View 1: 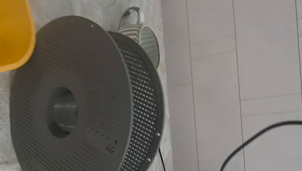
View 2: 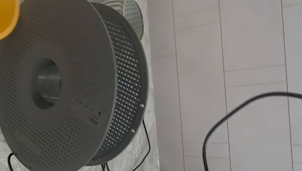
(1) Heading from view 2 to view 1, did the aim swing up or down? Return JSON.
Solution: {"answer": "up"}
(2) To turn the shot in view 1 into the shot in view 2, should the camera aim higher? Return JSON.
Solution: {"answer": "no"}
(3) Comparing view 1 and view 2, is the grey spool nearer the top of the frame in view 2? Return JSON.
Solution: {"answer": "yes"}
